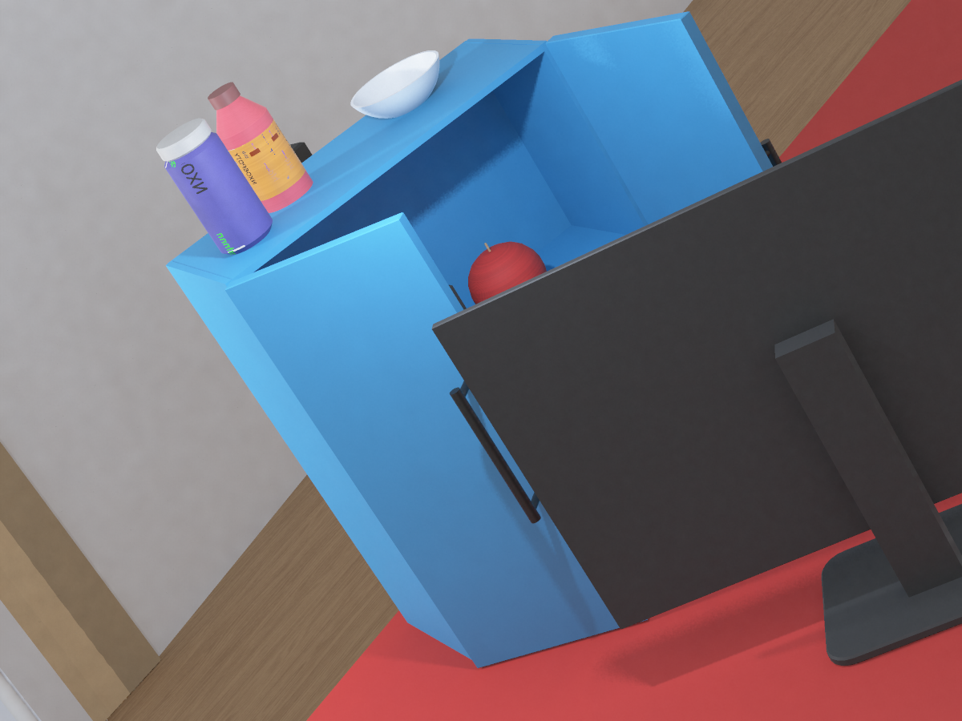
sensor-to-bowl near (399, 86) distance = 2.31 meters
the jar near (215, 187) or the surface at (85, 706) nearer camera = the jar near (215, 187)
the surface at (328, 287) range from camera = 2.06 meters
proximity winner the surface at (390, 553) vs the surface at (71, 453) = the surface at (390, 553)
